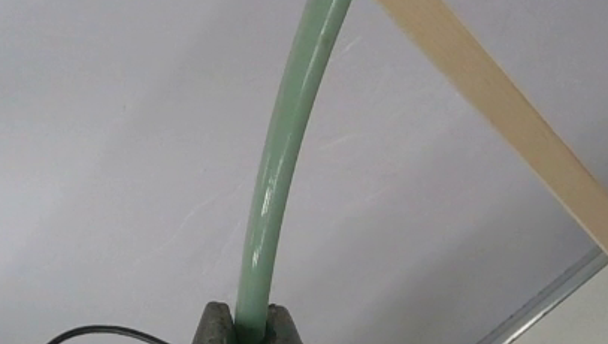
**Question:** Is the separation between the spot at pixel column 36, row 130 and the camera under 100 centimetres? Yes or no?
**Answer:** Yes

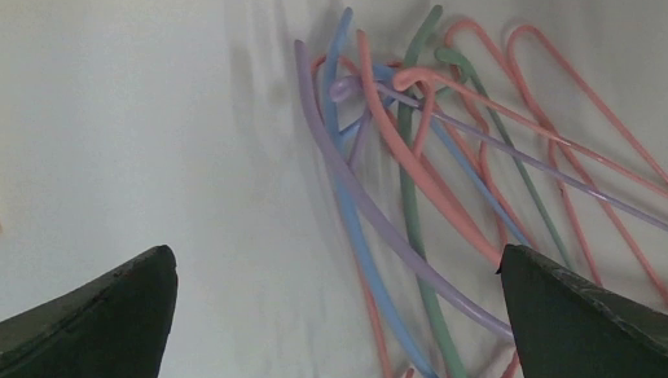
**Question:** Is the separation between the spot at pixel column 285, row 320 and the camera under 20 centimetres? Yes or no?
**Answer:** No

